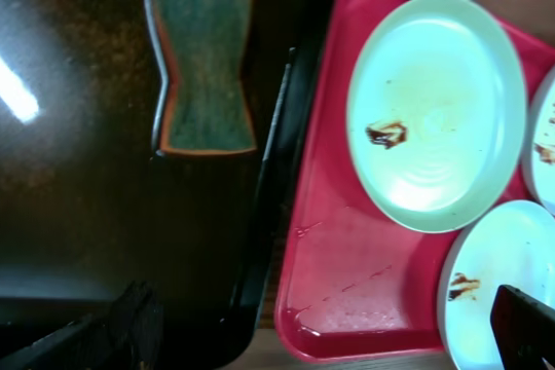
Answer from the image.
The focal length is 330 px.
| the tray @ (336, 256) observed depth (cm) | 26.0 |
| sideways offset of the tray @ (336, 256) from fingertips (cm; use signs: + is left) | -0.8 |
